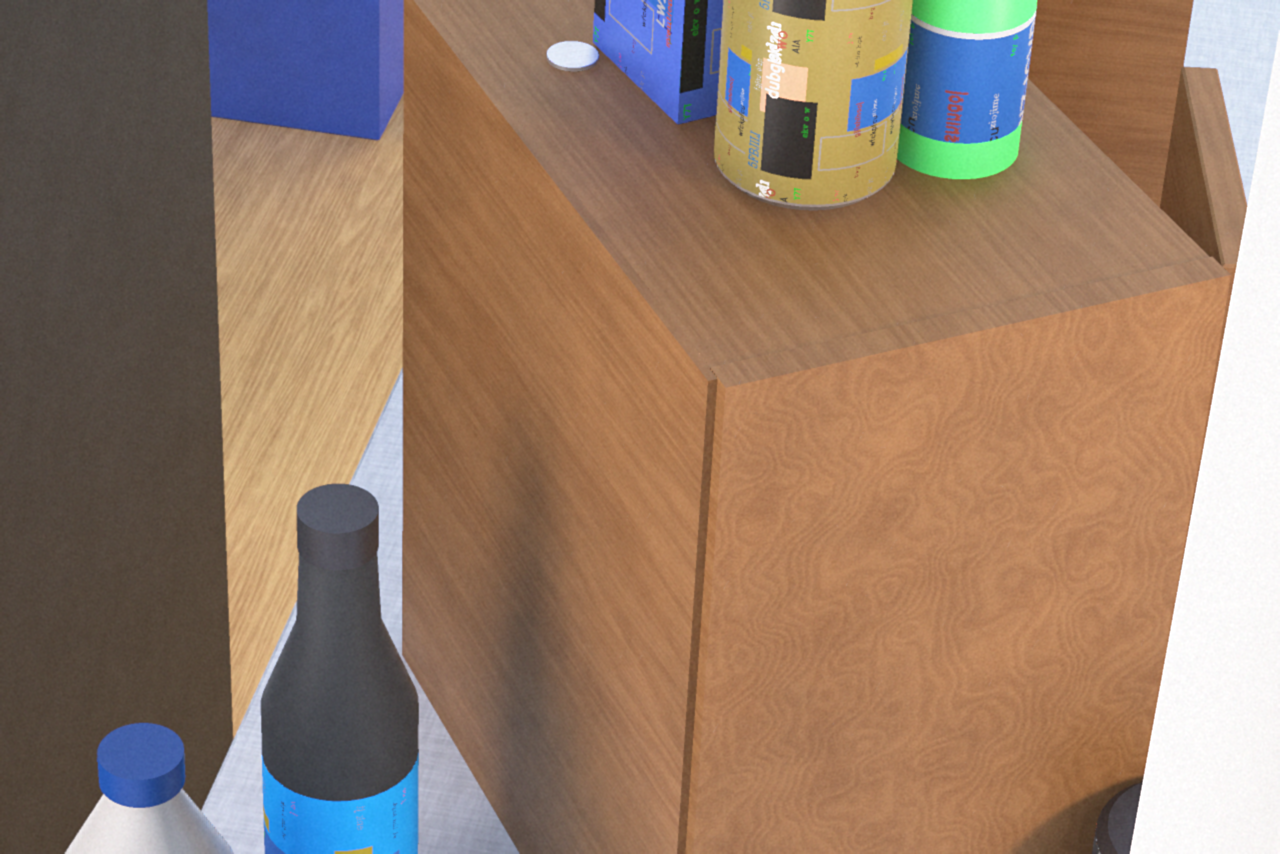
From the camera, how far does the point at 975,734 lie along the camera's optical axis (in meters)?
1.29

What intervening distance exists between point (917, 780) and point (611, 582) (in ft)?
0.45

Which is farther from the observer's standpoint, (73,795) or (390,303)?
(390,303)

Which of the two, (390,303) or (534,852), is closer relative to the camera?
(534,852)

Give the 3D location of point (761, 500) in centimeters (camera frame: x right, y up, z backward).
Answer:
(4.1, -2.5, -117.8)

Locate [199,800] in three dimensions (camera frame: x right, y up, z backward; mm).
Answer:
(-336, -285, -2636)

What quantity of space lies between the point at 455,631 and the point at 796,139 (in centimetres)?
34.5

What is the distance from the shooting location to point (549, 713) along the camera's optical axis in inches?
54.09

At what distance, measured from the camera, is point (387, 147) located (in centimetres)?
364.2

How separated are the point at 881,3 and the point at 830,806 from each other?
0.30 m

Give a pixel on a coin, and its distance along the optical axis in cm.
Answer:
[572, 56], 131.1 cm

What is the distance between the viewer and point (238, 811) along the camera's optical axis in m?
1.46

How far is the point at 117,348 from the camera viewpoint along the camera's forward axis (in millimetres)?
2242

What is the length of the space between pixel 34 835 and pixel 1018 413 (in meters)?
1.17

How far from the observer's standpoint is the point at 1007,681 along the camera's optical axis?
1282 millimetres

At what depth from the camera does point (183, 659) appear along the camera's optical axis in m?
2.53

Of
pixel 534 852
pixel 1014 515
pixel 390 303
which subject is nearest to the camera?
pixel 1014 515

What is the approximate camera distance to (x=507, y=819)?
1456 mm
